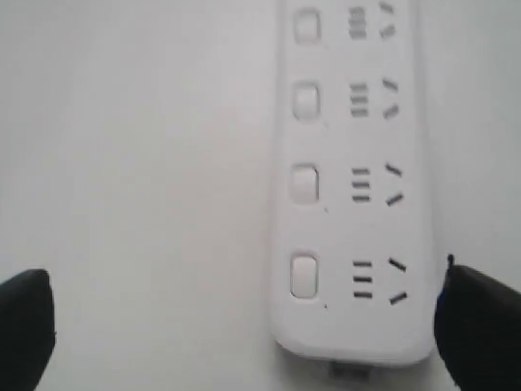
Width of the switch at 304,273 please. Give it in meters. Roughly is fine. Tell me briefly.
Close to 0.01m.
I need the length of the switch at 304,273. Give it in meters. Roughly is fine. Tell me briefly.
That's around 0.02m.
